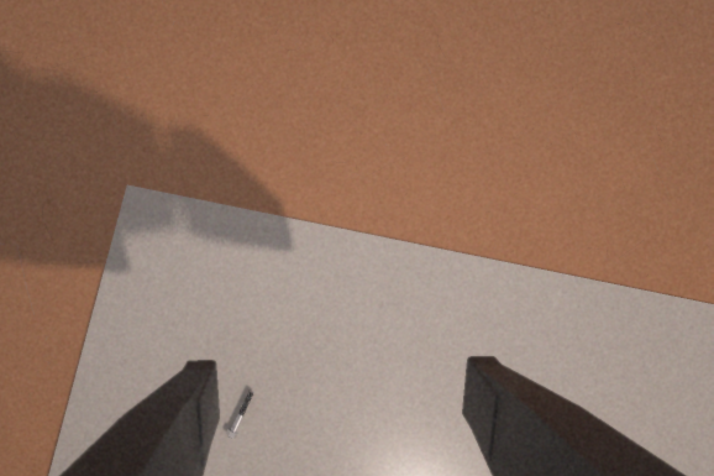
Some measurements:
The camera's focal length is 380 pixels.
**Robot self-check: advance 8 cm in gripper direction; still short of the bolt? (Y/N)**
N

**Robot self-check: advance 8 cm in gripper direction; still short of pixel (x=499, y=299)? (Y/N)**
Y

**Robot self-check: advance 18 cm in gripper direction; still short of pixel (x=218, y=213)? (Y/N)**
N

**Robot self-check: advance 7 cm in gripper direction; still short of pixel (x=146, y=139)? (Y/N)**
Y

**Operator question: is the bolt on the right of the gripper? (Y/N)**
N

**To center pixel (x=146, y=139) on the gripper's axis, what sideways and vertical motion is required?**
Needs 9.5 cm left and 7.7 cm up to point at pixel (x=146, y=139).

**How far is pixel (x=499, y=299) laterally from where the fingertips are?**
10.2 cm right.

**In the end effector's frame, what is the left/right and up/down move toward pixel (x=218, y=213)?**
That's 5.7 cm left and 4.0 cm up.

